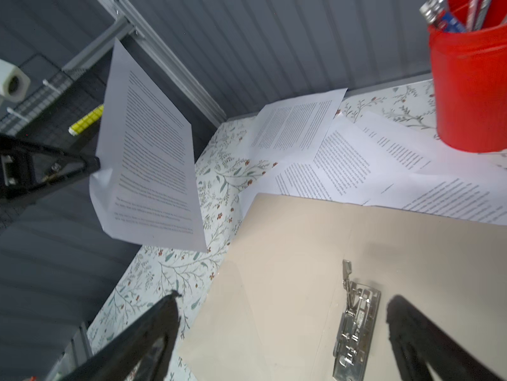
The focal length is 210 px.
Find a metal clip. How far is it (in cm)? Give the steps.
Pixel: (352, 344)
Edge pixels: (341, 320), (374, 324)
Span in the image = √((374 − 341)² + (324 − 320)²) = 33 px
Actual span ≈ 3.7 cm
Depth = focal length × actual span ÷ span in the image = 210 × 3.7 ÷ 33 = 23.5 cm
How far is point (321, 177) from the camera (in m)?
0.404
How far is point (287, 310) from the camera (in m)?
0.304
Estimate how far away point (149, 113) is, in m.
0.346
